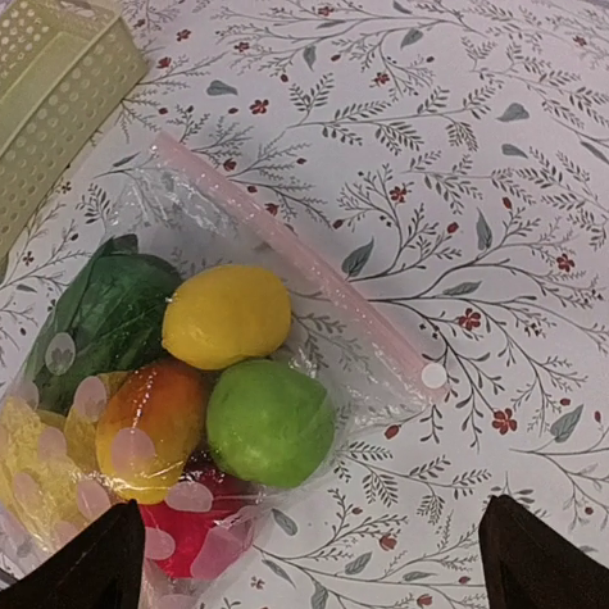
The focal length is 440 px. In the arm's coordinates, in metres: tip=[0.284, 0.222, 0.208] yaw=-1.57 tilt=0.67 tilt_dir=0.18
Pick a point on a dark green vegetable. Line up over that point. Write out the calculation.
Dark green vegetable: at (112, 307)
Going straight down, the gripper lands at: (351, 442)
Offset right in the picture ≈ -0.132 m
Offset up in the picture ≈ 0.084 m
Picture right, in the arm's axes = (cos(yaw), sin(yaw)) = (cos(-1.57), sin(-1.57)) = (0.001, -1.000)
Picture up, in the arm's axes = (-sin(yaw), cos(yaw)) = (1.000, 0.001)
Move = offset right * picture right + offset up * picture up = -0.132 * (0.001, -1.000) + 0.084 * (1.000, 0.001) = (0.084, 0.132) m
Goal = tip + move = (0.284, 0.222) + (0.084, 0.132) = (0.368, 0.354) m
Length of the move = sqrt(0.084^2 + 0.132^2) = 0.156 m
Lined up before the move (within 0.02 m)? 0.156 >= 0.02, so no
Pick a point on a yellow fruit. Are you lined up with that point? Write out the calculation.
Yellow fruit: at (228, 316)
Going straight down, the gripper lands at: (351, 442)
Offset right in the picture ≈ -0.063 m
Offset up in the picture ≈ 0.078 m
Picture right, in the arm's axes = (cos(yaw), sin(yaw)) = (cos(-1.57), sin(-1.57)) = (0.001, -1.000)
Picture up, in the arm's axes = (-sin(yaw), cos(yaw)) = (1.000, 0.001)
Move = offset right * picture right + offset up * picture up = -0.063 * (0.001, -1.000) + 0.078 * (1.000, 0.001) = (0.078, 0.063) m
Goal = tip + move = (0.284, 0.222) + (0.078, 0.063) = (0.362, 0.285) m
Length of the move = sqrt(0.078^2 + 0.063^2) = 0.100 m
Lined up (within 0.02 m)? 0.100 >= 0.02, so no
